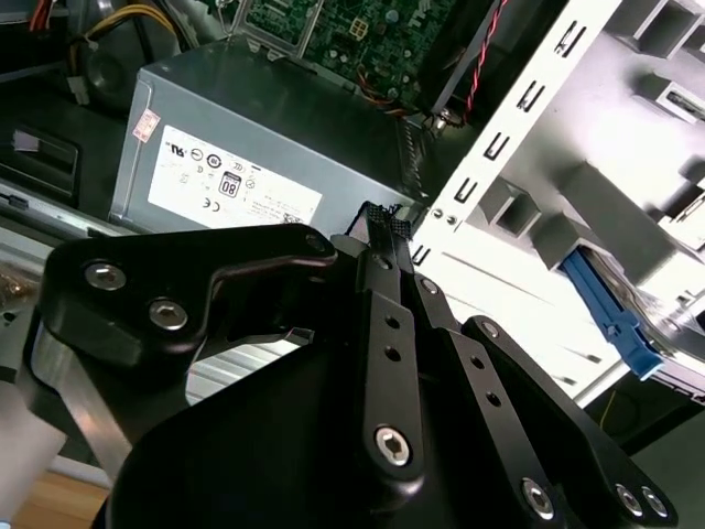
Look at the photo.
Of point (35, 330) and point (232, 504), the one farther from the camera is point (35, 330).
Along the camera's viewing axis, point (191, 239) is 93 mm out.
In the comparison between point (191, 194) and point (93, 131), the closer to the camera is point (191, 194).
